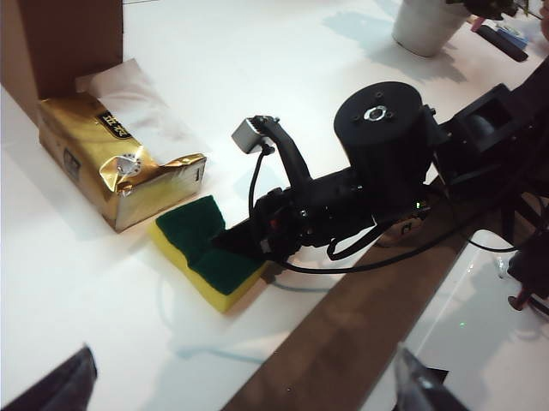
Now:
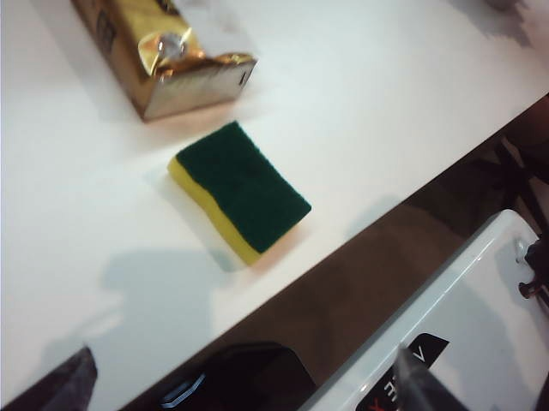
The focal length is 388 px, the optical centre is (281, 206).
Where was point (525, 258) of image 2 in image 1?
[508, 271]
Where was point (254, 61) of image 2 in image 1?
[204, 158]
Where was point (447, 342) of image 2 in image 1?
[447, 371]
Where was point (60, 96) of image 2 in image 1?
[40, 227]
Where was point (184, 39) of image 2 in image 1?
[137, 156]
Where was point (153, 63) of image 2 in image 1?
[114, 182]
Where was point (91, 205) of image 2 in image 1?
[77, 318]
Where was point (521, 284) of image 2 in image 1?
[510, 298]
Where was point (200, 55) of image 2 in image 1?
[154, 165]
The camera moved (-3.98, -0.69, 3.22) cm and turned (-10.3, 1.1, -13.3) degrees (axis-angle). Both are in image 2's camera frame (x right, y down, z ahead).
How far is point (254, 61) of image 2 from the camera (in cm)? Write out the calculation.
Same point in image 1: (204, 158)
Lens distortion: small
With the camera's turn undone = (204, 158) rotated by (10.3, -1.1, 13.3) degrees = (215, 67)
Parallax in x = 215 - 254 = -39 px
Pixels from centre = 215 - 281 = -66 px
Depth = (focal length × move right - pixels from centre × move ahead) / parallax = (388 × (-3.98) - (-66) × 3.22) / (-39) = (-1544.24 - (-212.52)) / (-39) = -1331.72 / (-39) = 34.1 cm
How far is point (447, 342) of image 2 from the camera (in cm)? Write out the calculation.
Same point in image 1: (447, 371)
Lens distortion: small
With the camera's turn undone = (447, 371) rotated by (10.3, -1.1, 13.3) degrees = (397, 323)
Parallax in x = 397 - 447 = -50 px
Pixels from centre = 397 - 281 = 116 px
Depth = (focal length × move right - pixels from centre × move ahead) / parallax = (388 × (-3.98) - 116 × 3.22) / (-50) = (-1544.24 - 373.52) / (-50) = -1917.76 / (-50) = 38.4 cm
